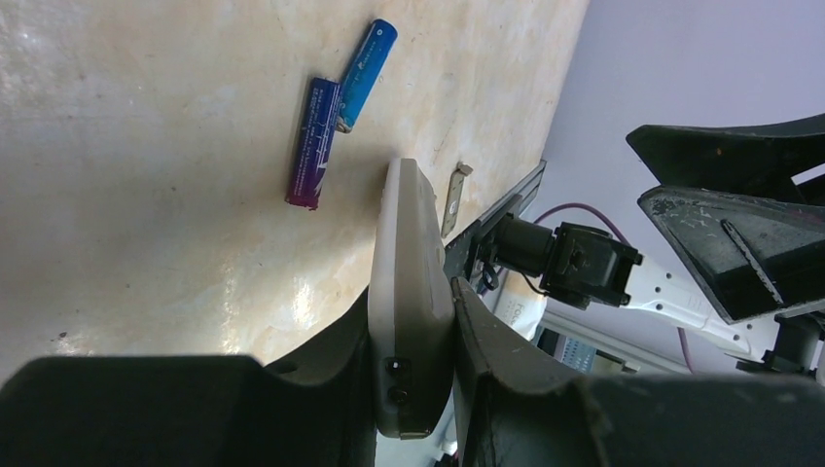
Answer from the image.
Q1. How far is the purple battery at pixel column 325, row 89 from where the fingertips are? Answer in a sentence.
A1. I'd put it at 0.073 metres.

Q2. How far is the blue battery at pixel column 382, row 34 from where the fingertips are? Answer in a sentence.
A2. I'd put it at 0.092 metres.

